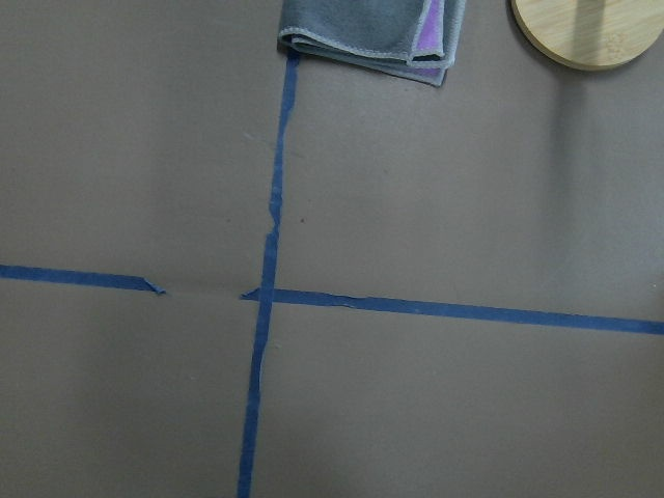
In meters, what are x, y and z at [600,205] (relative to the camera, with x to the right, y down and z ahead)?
(0.208, -0.032, 0.373)

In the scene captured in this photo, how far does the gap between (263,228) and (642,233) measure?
0.964ft

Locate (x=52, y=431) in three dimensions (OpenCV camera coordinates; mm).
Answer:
(-199, 130, 339)

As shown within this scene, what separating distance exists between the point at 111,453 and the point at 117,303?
0.106m

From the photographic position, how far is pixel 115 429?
0.341m

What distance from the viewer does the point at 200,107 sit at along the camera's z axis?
364 mm

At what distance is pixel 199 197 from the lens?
358 millimetres

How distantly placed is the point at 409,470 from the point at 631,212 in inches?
10.27

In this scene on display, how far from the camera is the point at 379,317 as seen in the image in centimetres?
35.7

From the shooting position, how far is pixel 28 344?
0.343 metres

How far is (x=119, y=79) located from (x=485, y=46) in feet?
0.932

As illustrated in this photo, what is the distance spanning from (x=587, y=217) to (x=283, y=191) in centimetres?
23.6

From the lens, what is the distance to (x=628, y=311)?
36.7 cm

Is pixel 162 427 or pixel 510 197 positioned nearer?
pixel 162 427

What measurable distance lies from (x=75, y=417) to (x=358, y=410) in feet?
0.664

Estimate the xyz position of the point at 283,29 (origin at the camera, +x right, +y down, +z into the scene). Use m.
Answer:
(-0.037, -0.162, 0.357)

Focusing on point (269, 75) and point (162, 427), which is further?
point (269, 75)

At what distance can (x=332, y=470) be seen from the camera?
34.6 centimetres

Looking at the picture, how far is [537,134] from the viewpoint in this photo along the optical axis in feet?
1.231

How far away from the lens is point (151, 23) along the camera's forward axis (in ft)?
1.208
